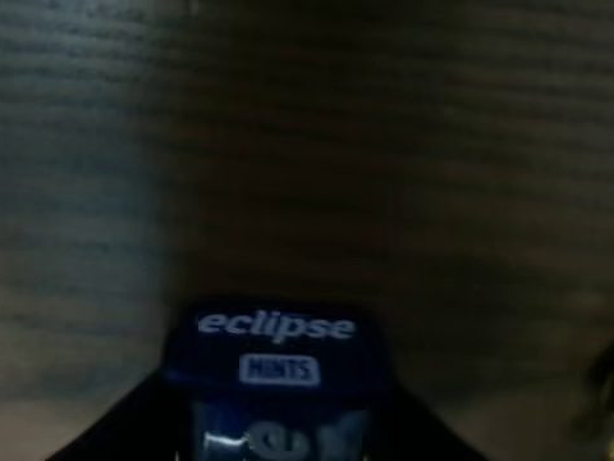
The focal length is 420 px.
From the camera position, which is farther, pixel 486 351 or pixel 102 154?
pixel 486 351

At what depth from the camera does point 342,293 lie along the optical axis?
8.6 cm

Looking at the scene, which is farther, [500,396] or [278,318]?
[500,396]

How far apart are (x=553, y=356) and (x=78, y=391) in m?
0.11

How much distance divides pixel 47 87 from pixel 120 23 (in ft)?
0.05

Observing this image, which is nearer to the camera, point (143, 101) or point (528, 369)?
point (143, 101)

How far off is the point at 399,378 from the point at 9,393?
0.297 feet

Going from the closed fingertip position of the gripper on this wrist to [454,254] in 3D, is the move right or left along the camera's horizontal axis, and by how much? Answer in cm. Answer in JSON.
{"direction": "right", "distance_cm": 3.5}

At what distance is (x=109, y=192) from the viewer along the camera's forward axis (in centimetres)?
7.2

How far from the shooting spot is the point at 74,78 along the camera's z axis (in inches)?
2.47

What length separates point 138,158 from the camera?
0.07 metres

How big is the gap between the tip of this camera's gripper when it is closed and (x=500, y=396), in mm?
54

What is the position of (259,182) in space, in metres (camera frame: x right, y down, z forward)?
(-0.009, -0.008, 0.073)

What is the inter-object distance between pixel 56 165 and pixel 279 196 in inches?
1.52

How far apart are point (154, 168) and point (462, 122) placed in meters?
0.05

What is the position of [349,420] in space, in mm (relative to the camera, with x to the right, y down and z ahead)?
(7, 30, 65)

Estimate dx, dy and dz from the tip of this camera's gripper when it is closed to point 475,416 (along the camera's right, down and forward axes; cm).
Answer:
(4.8, 1.5, 0.8)

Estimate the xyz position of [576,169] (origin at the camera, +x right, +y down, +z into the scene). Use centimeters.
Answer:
(4.8, -1.1, 7.8)

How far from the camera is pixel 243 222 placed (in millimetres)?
77

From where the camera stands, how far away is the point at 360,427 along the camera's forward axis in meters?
0.07

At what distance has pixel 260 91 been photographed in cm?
6.7

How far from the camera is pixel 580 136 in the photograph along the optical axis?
0.245ft

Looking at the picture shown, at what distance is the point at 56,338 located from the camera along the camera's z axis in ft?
0.28
